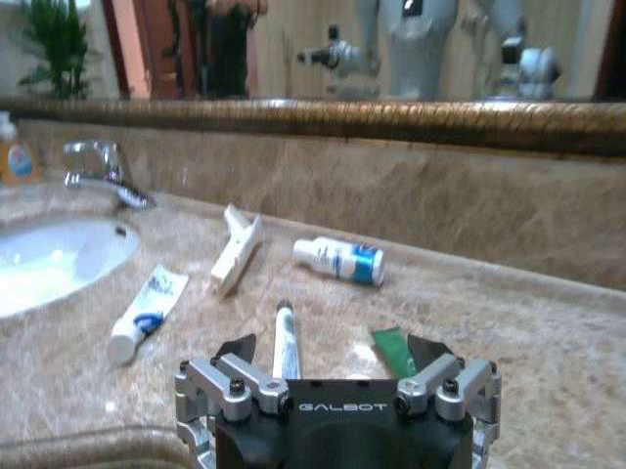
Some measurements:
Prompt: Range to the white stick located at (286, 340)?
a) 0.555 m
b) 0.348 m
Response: b) 0.348 m

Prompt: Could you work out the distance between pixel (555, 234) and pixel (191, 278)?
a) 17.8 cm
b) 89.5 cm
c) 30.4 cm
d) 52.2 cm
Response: d) 52.2 cm

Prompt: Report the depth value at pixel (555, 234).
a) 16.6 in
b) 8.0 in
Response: a) 16.6 in

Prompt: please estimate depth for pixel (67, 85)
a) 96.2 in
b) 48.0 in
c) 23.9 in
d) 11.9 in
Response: b) 48.0 in

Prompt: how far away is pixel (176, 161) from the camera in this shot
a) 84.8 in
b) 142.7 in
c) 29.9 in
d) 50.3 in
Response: c) 29.9 in

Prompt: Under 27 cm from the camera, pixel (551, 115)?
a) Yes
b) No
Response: b) No

